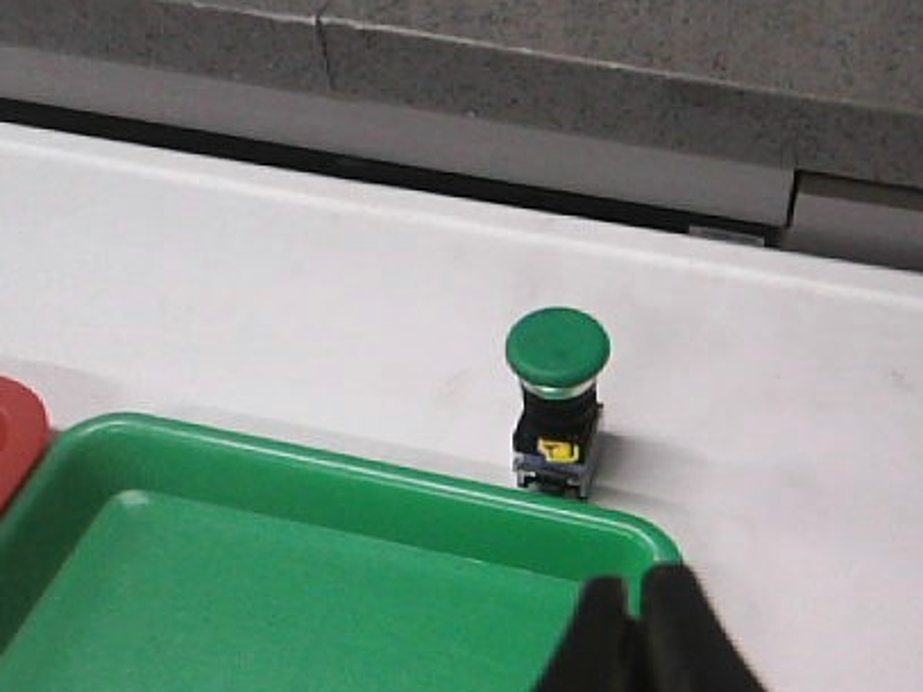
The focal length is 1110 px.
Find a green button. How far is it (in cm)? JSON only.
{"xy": [556, 346], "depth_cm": 40.5}
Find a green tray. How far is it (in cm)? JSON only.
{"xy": [223, 656], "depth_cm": 40.2}
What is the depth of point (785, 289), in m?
0.540
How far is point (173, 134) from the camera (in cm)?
59.8
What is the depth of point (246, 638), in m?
0.407
